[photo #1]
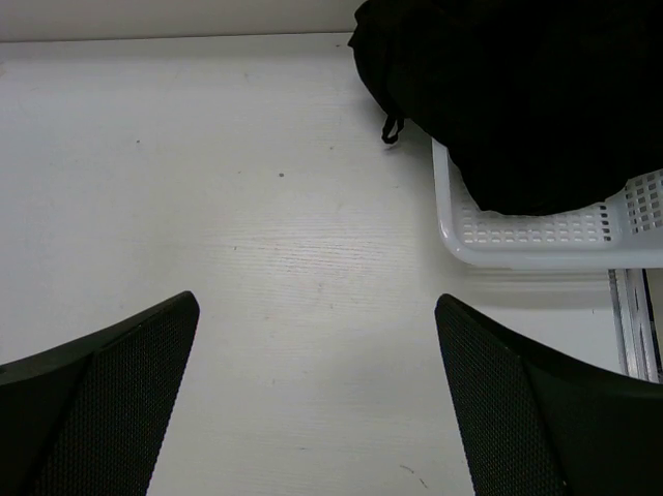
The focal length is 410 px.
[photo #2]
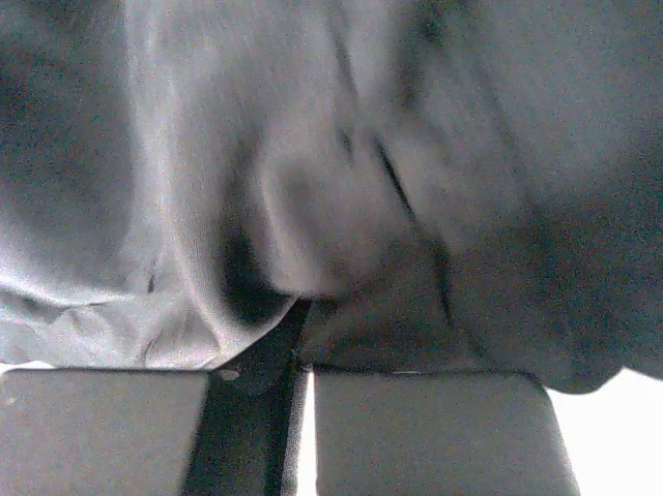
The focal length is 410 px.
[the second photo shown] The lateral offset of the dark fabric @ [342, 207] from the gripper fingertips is 9 mm right.
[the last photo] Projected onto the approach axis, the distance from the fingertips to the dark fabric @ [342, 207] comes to 7 mm.
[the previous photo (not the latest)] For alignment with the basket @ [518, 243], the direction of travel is right.
